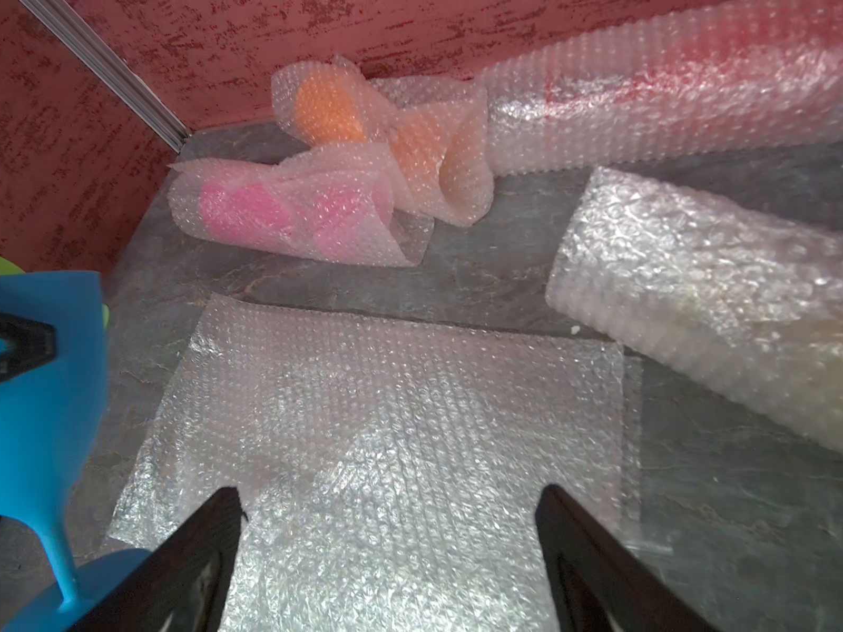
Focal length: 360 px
Q: If something struck the pink roll at 266,219 on its right as seen in the photo, would the pink roll at 266,219 move toward the edge or the middle of the frame?
A: the edge
Q: Which gripper side, right or left, should face away from the pink roll at 266,219 for a sideways push, as the camera sees it?
A: right
Q: From the camera's view, does the yellowish roll at 732,338 add to the count of things on the gripper's left side?
A: no
